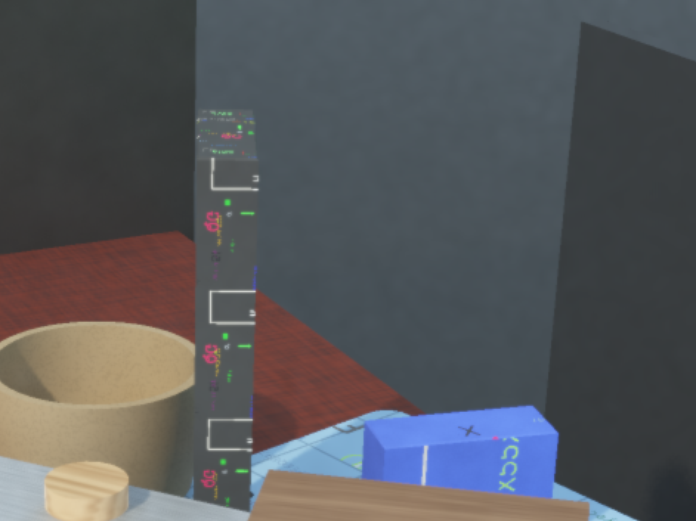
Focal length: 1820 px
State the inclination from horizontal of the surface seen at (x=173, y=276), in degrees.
0 deg
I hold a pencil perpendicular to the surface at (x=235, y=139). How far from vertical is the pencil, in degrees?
0 deg
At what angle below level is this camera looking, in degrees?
20 deg
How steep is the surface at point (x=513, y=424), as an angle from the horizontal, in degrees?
0 deg
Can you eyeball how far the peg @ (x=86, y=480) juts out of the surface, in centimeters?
1.1 cm
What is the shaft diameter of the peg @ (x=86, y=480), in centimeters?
3.4 cm
